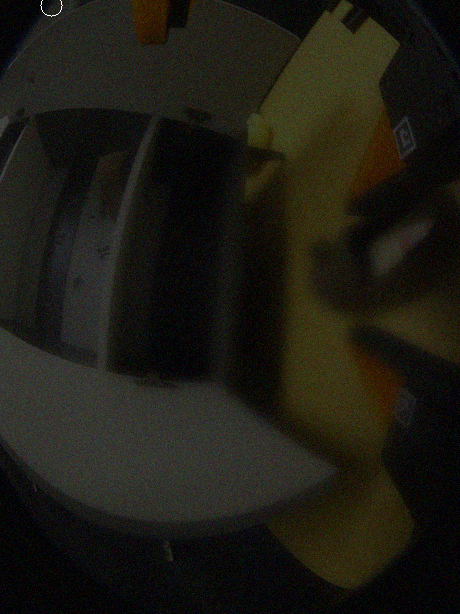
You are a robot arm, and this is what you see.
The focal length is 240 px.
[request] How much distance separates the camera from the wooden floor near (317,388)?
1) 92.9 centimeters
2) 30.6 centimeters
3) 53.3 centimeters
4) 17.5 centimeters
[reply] 2) 30.6 centimeters
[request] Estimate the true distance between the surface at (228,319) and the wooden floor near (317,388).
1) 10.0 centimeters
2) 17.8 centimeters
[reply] 2) 17.8 centimeters
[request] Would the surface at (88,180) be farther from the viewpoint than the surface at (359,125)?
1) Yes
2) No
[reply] 1) Yes
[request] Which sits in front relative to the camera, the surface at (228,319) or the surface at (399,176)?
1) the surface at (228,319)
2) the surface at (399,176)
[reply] 2) the surface at (399,176)
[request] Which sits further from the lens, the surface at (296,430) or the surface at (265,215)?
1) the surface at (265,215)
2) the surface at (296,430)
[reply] 1) the surface at (265,215)
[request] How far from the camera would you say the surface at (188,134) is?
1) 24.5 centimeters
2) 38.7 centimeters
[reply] 2) 38.7 centimeters
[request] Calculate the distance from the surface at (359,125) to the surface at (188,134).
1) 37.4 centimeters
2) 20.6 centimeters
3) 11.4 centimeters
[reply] 1) 37.4 centimeters
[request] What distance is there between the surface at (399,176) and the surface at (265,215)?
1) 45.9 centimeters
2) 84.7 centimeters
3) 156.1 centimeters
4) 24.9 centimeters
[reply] 1) 45.9 centimeters
